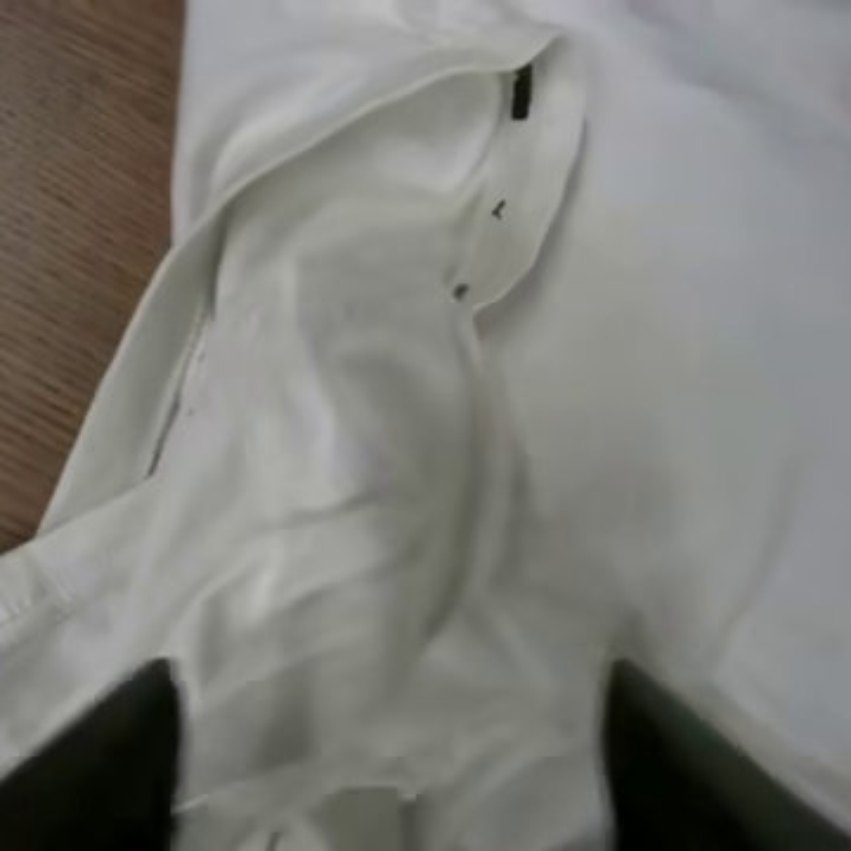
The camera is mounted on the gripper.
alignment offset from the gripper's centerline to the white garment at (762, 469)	Right: 3.9 inches; down: 1.2 inches
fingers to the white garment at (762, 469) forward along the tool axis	4.4 inches
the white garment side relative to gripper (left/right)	Right
